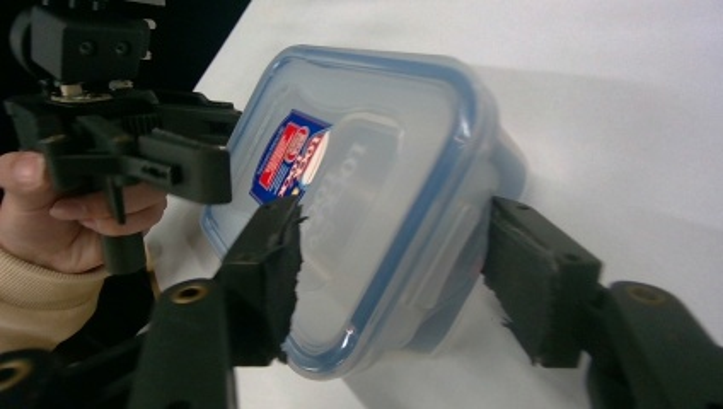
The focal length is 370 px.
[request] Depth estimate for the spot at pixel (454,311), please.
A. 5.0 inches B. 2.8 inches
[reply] A
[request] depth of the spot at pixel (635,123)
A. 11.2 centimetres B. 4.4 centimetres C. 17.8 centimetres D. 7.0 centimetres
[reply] A
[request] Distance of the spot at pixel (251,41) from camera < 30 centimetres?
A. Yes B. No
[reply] B
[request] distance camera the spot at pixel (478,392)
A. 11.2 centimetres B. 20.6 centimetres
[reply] A
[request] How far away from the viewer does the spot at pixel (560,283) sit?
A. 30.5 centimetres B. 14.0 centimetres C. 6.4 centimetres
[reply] C
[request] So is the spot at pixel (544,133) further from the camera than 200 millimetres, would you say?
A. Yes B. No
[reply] B
